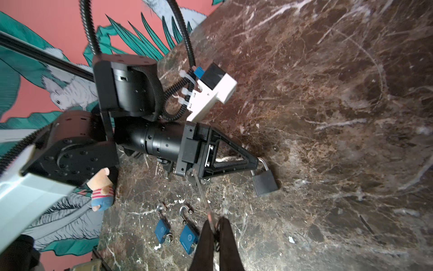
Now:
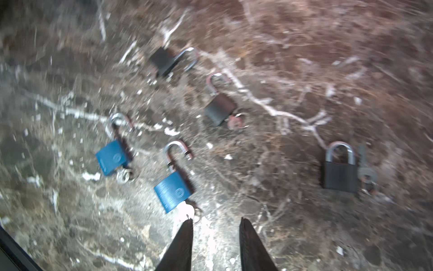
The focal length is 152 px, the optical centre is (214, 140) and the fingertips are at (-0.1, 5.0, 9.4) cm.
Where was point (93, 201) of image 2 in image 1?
[161, 263]
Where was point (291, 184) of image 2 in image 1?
[244, 202]
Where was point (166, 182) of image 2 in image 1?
[182, 233]
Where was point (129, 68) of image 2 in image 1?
[159, 176]
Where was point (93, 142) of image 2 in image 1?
[154, 225]
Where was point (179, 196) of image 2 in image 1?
[190, 239]
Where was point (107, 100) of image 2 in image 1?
[155, 198]
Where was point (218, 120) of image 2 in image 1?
[194, 182]
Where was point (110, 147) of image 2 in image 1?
[158, 224]
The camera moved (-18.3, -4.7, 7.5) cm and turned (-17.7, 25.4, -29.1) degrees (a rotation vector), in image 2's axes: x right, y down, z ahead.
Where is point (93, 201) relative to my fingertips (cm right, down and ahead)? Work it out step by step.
Same point in image 1: (161, 263)
Lens distortion: small
With the camera's turn undone = (161, 263) rotated by (17.7, -25.4, 29.1) degrees = (27, 166)
Shift in x = 27 − 93 = -66 px
Pixels from centre = 27 − 214 = -187 px
Depth = (focal length × move right − pixels from centre × move ahead) / shift = (152 × (-18.3) − (-187) × 7.5) / (-66) = (-2781.6 − (-1402.5)) / (-66) = -1379.1 / (-66) = 20.9 cm
Right of the camera ≈ -16.8 cm
Down from the camera ≈ 7.9 cm
From the fingertips = (right, down, depth) − fingertips = (-16.8, 7.9, 20.9) − (-0.1, 5.0, 9.4) = (-16.7, 2.9, 11.5) cm
Is that point where the fingertips would close? no
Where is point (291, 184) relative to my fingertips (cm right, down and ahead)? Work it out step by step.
Same point in image 1: (244, 202)
Lens distortion: small
With the camera's turn undone = (244, 202) rotated by (17.7, -25.4, 29.1) degrees = (156, 144)
Shift in x = 156 − 291 = -135 px
Pixels from centre = 156 − 214 = -58 px
Depth = (focal length × move right − pixels from centre × move ahead) / shift = (152 × (-18.3) − (-58) × 7.5) / (-135) = (-2781.6 − (-435)) / (-135) = -2346.6 / (-135) = 17.4 cm
Right of the camera ≈ 8.9 cm
Down from the camera ≈ 4.7 cm
From the fingertips = (right, down, depth) − fingertips = (8.9, 4.7, 17.4) − (-0.1, 5.0, 9.4) = (9.0, -0.3, 8.0) cm
Is that point where the fingertips would close? no
